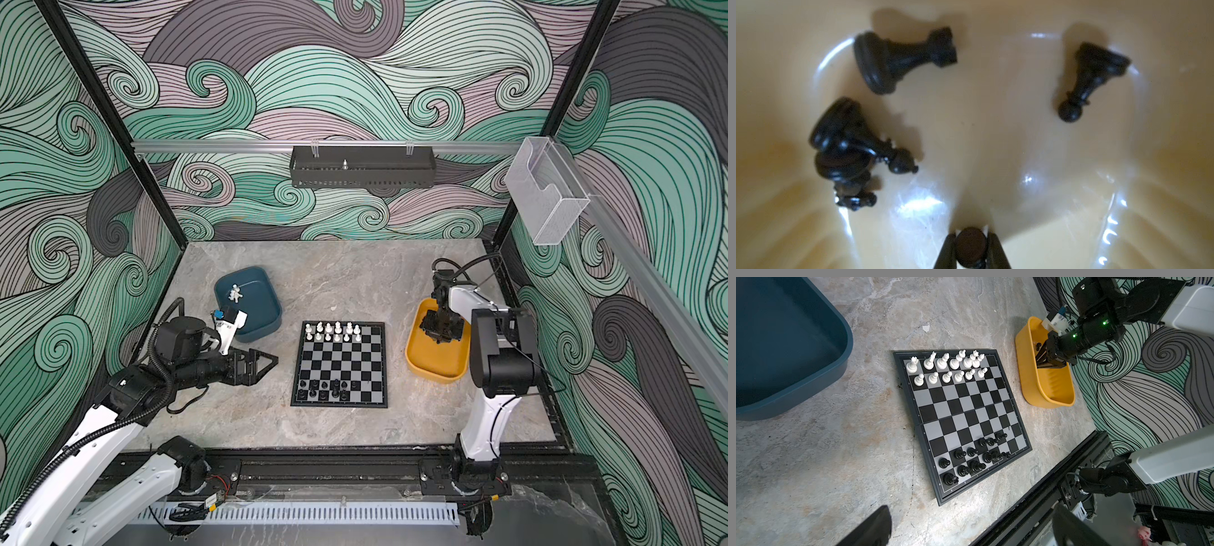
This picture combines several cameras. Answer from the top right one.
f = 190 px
the move, not forward, that aims the claw at the pawn located at [1093, 78]?
4.2 centimeters right; 7.5 centimeters up
Tell me the horizontal and vertical moves to align the end effector with the rook located at [903, 60].
2.0 centimeters left; 8.1 centimeters up
Robot, is the yellow tray located at [781, 57] under 13 centimeters from your finger tips?
Yes
What's the range from the camera to the pawn located at [1093, 78]?
6.4 centimeters
